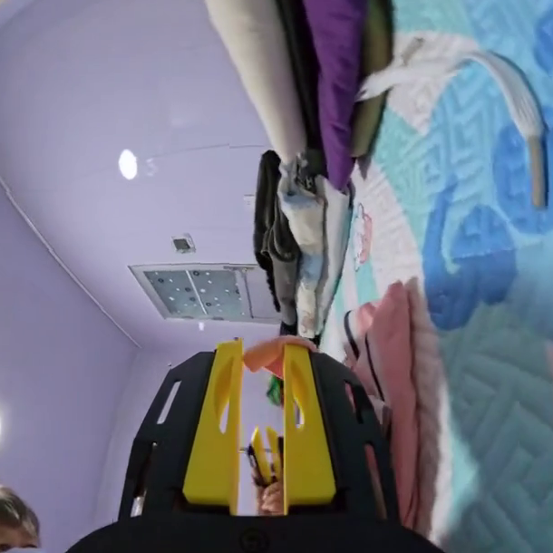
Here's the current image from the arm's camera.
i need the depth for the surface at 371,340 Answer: Approx. 147 millimeters.
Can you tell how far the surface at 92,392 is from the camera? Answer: Approx. 1768 millimeters.
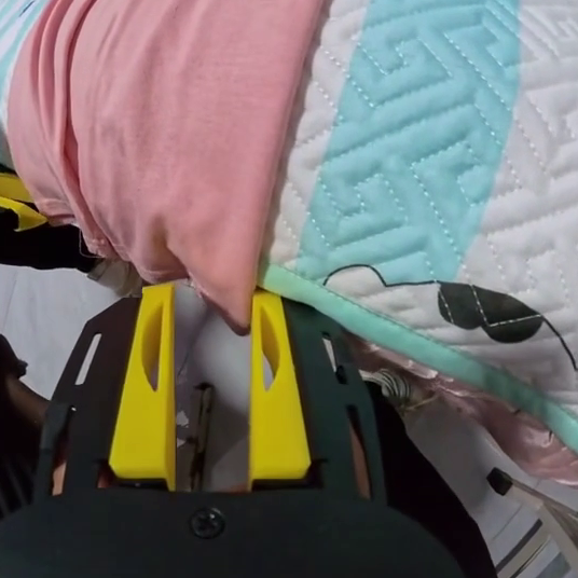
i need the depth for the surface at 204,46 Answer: Approx. 93 millimeters.
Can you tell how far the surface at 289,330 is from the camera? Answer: Approx. 99 millimeters.
